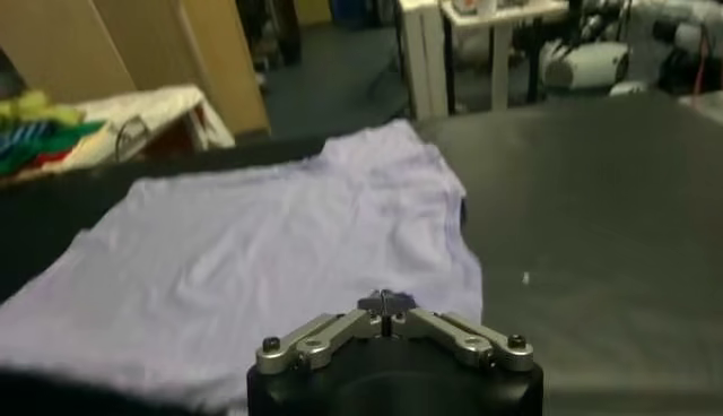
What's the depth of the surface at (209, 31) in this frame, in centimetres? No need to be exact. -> 221 centimetres
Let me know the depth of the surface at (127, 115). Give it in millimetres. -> 1114 millimetres
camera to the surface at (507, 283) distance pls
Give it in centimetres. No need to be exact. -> 35 centimetres
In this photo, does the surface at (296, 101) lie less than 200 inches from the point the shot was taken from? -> yes
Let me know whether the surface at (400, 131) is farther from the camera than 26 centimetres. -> yes
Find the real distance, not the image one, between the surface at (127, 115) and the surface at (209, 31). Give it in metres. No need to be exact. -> 1.37 metres
